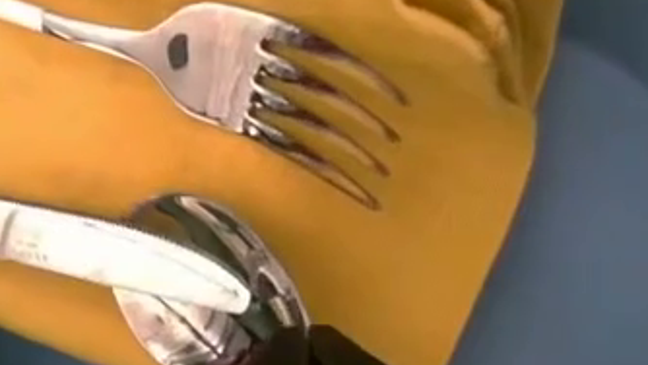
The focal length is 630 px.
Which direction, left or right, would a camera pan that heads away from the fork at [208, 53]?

right

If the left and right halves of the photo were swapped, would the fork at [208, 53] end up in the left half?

no

